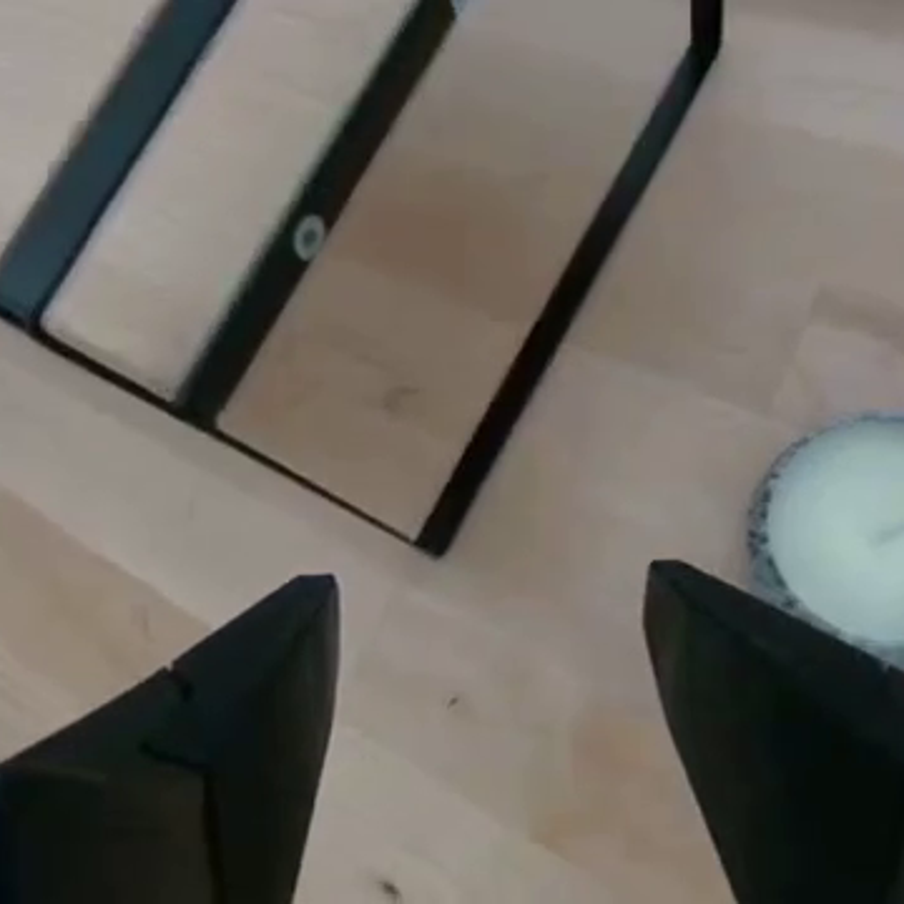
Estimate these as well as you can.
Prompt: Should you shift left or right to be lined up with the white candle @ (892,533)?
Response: right

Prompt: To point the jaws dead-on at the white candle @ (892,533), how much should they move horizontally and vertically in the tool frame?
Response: right 10.5 cm and down 3.0 cm

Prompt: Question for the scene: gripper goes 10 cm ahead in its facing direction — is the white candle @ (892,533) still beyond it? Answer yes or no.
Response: no

